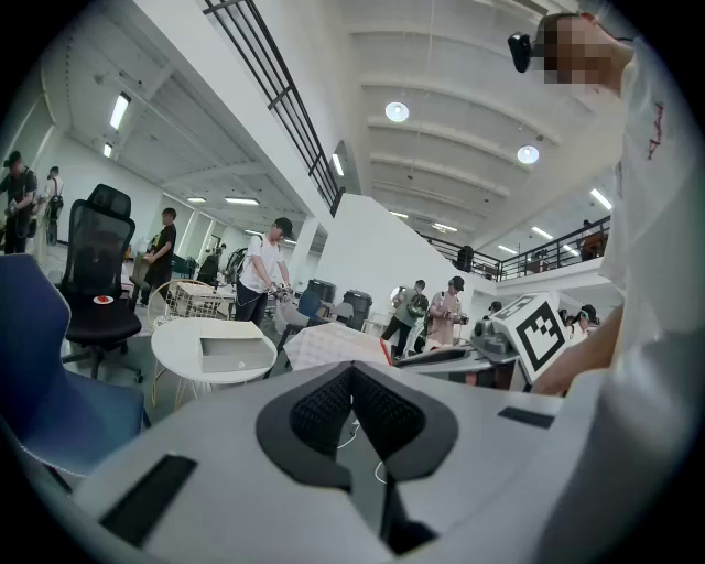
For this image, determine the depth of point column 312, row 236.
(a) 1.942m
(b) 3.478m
(b)

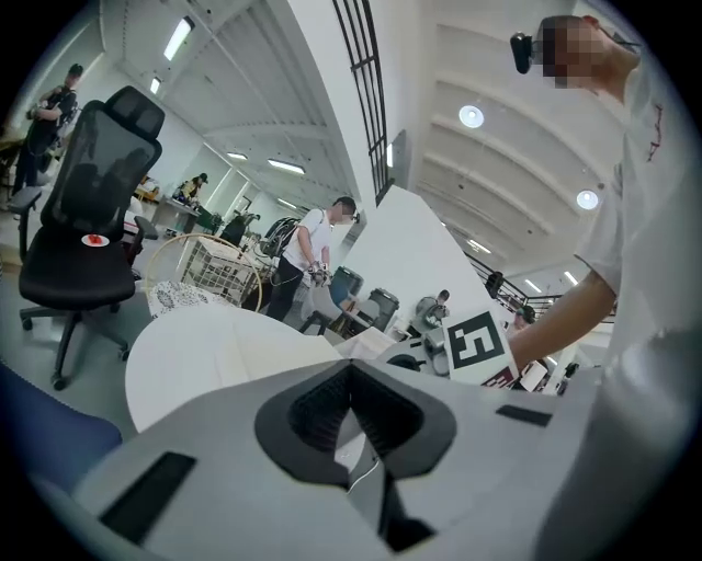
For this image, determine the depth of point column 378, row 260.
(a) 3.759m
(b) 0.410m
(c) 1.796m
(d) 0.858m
(a)

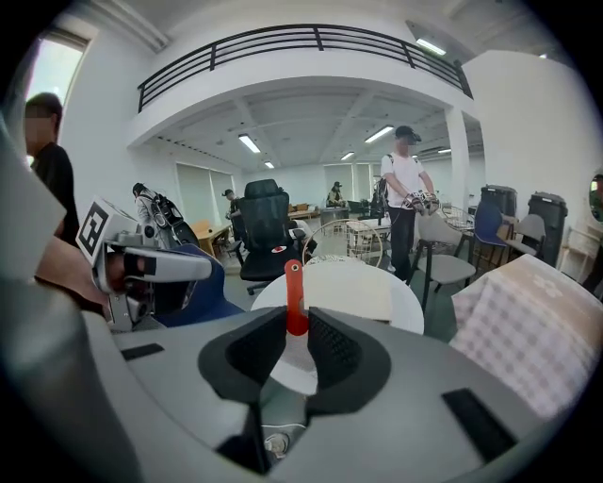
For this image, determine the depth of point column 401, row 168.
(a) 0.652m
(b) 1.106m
(b)

